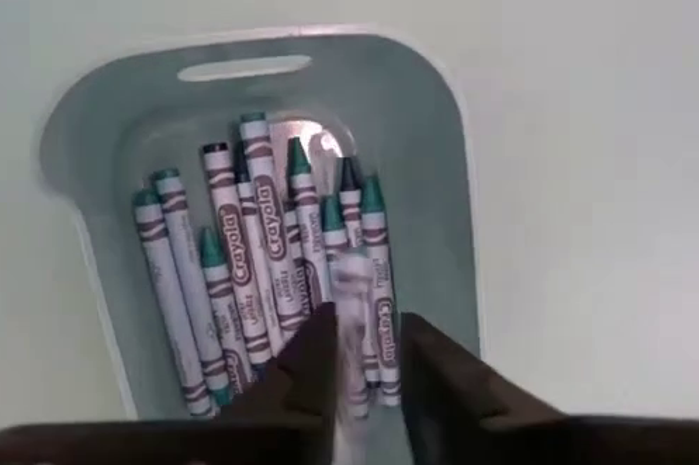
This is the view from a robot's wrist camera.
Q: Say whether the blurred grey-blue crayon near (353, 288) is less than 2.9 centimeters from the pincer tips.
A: No
